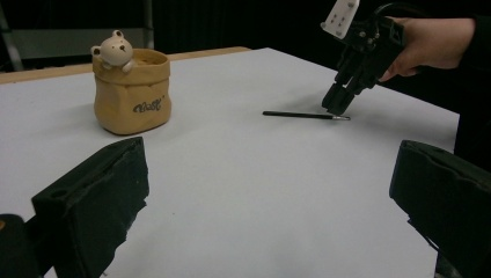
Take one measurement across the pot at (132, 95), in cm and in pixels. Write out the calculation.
Physical size ~ 7.3 cm
Edges: (95, 84), (167, 80)
Size in the image = sqrt((167 - 95)**2 + (84 - 80)**2) = 72 px
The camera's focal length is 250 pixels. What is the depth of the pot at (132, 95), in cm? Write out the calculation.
Depth = focal length * physical size / size in the image = 250 * 7.3 / 72 = 25.3 cm
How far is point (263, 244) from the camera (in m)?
0.186
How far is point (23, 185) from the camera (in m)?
0.197
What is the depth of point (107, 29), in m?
1.533
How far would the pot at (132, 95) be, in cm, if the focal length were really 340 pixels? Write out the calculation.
Depth = focal length * physical size / size in the image = 340 * 7.3 / 72 = 34.5 cm
